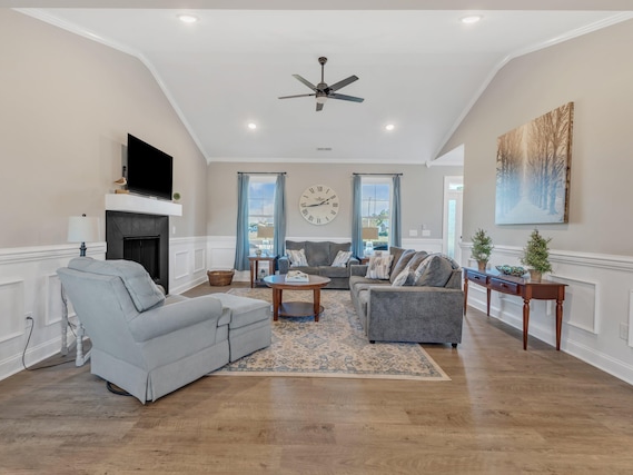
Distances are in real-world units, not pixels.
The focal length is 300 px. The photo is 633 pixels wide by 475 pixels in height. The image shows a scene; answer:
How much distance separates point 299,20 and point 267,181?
3939 mm

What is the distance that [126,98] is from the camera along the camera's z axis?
376 centimetres

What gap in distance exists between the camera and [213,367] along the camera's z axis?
94.2 inches

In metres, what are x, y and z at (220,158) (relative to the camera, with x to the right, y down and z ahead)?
(-2.14, -1.76, 6.61)

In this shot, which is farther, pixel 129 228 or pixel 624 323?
pixel 129 228

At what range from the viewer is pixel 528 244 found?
320 cm

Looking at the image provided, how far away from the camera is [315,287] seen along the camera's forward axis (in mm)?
3741

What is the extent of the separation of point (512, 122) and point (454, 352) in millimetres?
2963

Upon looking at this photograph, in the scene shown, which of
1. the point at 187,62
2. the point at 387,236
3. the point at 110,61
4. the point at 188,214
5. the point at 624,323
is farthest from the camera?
the point at 387,236

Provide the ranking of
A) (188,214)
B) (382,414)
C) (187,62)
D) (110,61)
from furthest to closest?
(188,214) → (187,62) → (110,61) → (382,414)

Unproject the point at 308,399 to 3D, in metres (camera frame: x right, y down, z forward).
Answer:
(-0.06, 1.15, 2.11)

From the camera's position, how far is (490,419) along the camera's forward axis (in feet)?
6.39

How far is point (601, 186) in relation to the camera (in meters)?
2.77

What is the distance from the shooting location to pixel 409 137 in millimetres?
5845

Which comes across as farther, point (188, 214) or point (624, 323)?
point (188, 214)

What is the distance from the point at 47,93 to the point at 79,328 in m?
2.14

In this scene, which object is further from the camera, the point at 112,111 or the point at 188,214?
the point at 188,214

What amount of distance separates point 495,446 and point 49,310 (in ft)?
11.9

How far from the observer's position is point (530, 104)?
3.59 meters

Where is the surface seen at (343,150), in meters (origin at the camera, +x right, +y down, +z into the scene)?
(0.55, -1.83, 6.32)

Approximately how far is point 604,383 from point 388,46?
3965mm

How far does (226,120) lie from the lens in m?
5.41

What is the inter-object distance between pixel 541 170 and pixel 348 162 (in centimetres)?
386
